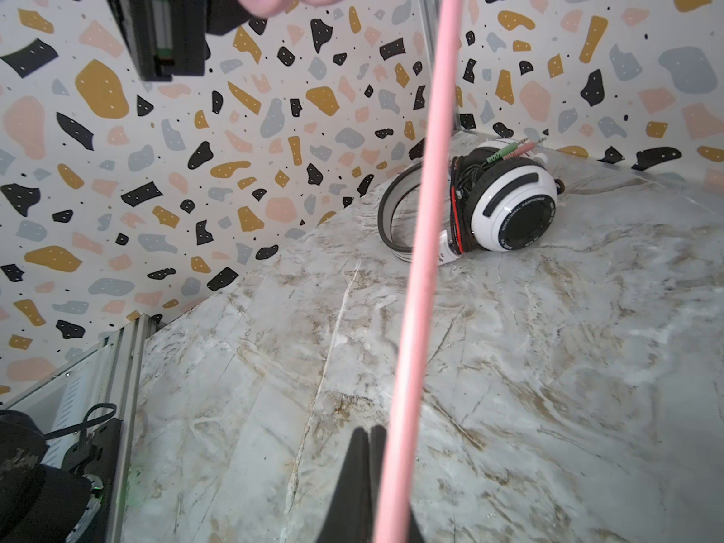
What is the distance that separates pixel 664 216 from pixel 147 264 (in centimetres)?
75.3

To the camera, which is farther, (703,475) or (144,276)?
(144,276)

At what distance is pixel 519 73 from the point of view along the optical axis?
491mm

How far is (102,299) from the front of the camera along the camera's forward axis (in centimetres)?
54.6

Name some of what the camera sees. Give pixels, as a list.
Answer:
- pink cable (416, 282)

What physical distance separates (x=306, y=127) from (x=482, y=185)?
37.4cm

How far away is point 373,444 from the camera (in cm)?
8.4

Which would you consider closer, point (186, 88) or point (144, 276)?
point (186, 88)

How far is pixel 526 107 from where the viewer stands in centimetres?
51.4

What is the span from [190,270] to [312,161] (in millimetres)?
305

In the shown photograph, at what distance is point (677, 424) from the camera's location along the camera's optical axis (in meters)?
0.216

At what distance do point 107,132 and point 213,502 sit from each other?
0.486 metres

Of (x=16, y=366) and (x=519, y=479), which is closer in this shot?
(x=519, y=479)

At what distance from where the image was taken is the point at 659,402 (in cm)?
22.7

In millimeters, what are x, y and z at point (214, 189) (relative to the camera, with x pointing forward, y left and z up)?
(548, 261, 137)

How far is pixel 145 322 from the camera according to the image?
1.883 feet

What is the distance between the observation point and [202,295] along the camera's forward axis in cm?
62.0

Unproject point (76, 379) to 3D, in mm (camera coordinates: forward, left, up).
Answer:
(514, 467, -166)
